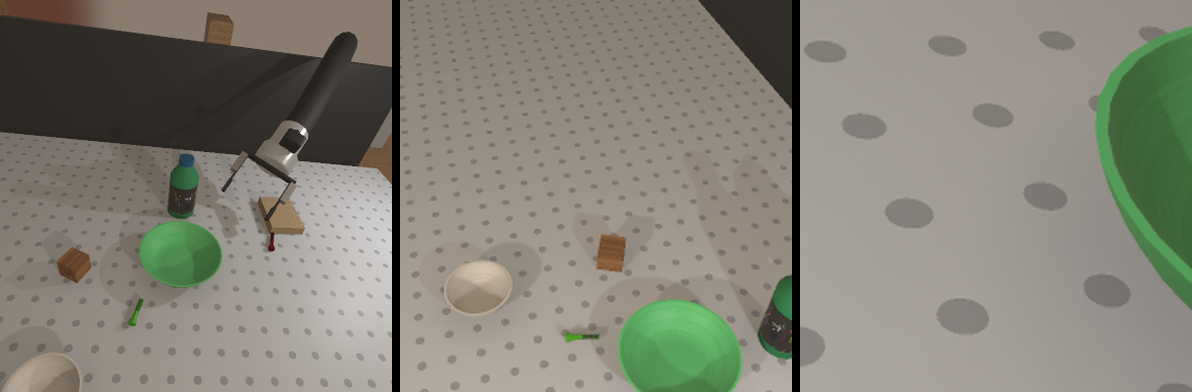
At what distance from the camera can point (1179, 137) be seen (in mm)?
306

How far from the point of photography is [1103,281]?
278mm

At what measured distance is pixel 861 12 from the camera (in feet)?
1.17

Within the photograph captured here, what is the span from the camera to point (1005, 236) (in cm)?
28.6
